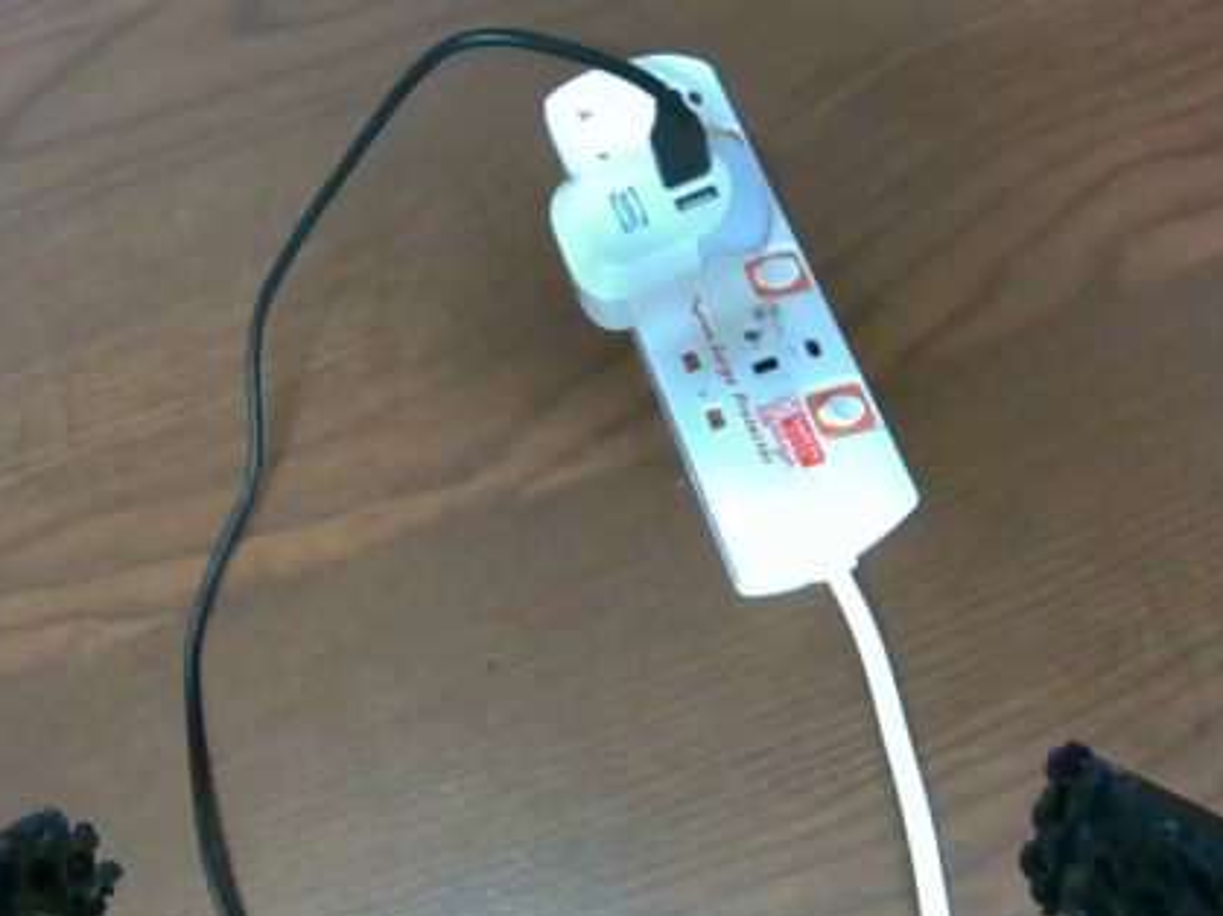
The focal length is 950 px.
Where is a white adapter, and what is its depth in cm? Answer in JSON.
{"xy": [687, 261], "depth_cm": 30.5}
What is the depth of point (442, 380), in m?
0.366
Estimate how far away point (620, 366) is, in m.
0.356
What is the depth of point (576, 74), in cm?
39.0
